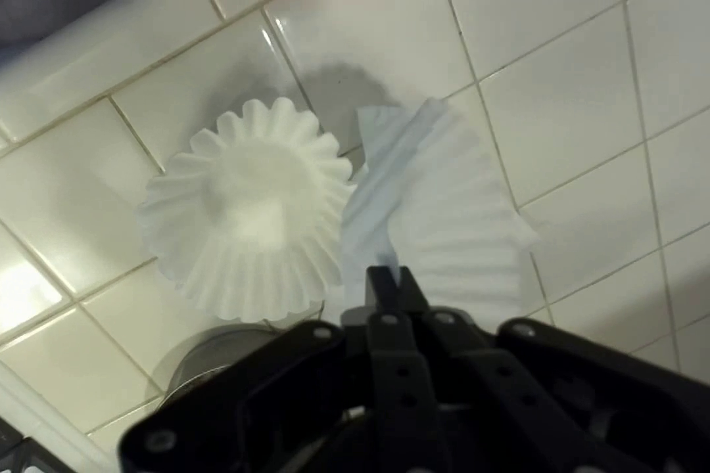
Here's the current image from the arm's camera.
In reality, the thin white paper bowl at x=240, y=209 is 5.6 inches wide.
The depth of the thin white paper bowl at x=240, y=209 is 14.1 inches.
